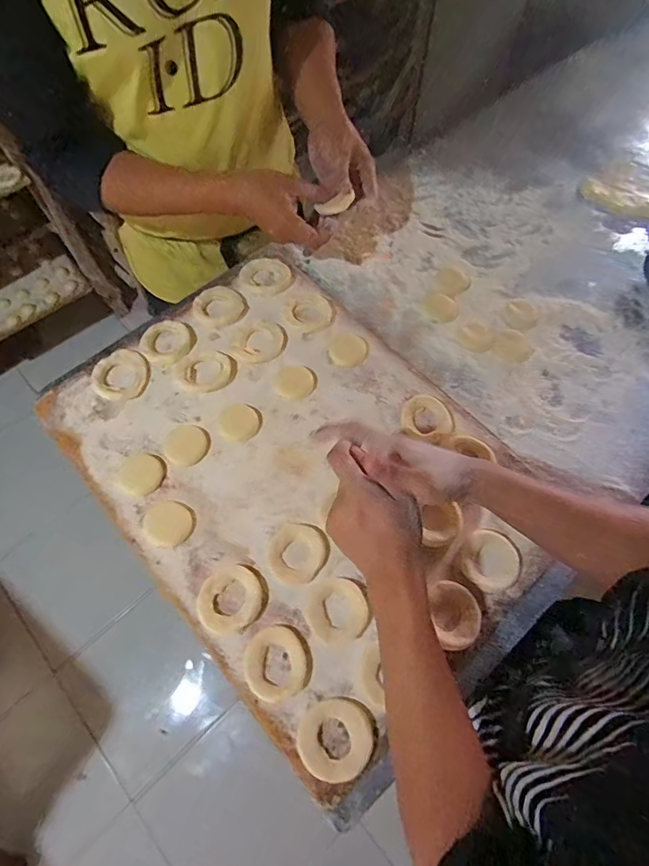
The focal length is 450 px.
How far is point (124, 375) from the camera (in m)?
0.60
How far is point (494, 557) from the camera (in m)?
0.51
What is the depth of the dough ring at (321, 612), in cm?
49.3
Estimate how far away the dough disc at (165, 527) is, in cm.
53.1
